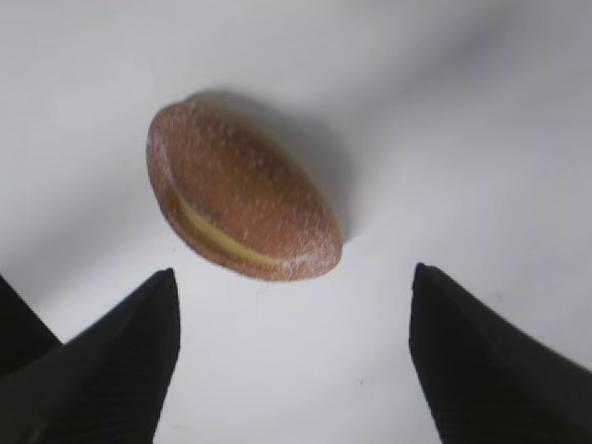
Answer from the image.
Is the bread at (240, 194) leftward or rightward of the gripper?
left

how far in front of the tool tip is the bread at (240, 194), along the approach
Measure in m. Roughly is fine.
0.07

